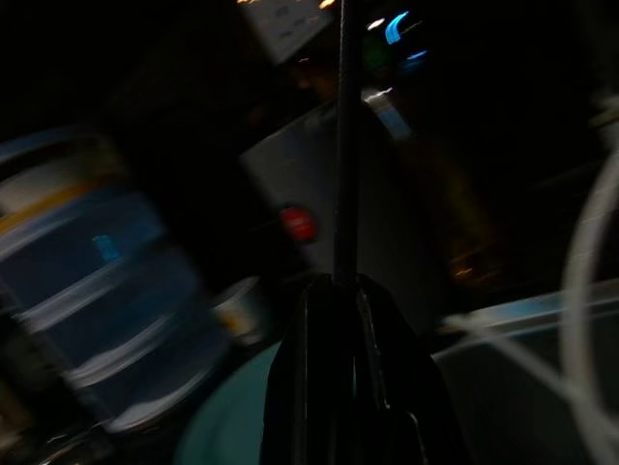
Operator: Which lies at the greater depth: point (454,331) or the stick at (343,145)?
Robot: Point (454,331).
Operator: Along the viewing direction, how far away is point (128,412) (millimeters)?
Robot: Around 547 millimeters.
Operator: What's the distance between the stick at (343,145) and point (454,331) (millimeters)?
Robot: Around 374 millimeters.
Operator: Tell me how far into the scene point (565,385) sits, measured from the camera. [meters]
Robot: Around 0.320 meters.
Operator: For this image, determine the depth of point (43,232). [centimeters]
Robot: Around 51.2 centimeters.
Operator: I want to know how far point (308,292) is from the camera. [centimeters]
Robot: Around 9.0 centimeters.
